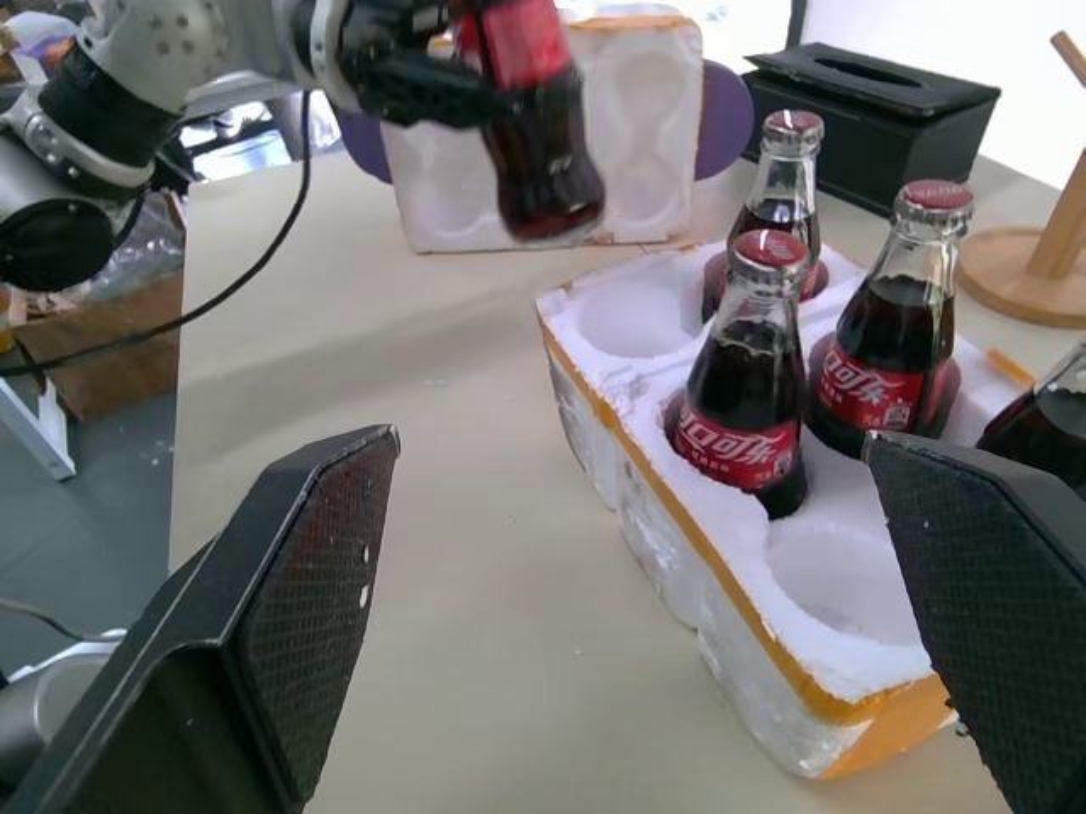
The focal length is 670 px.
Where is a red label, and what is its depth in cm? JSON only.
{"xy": [744, 458], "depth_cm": 26.5}
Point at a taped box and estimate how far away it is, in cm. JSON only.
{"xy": [733, 575], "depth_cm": 23.0}
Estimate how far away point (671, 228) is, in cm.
59.2
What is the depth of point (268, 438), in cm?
45.1
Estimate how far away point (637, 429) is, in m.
0.284
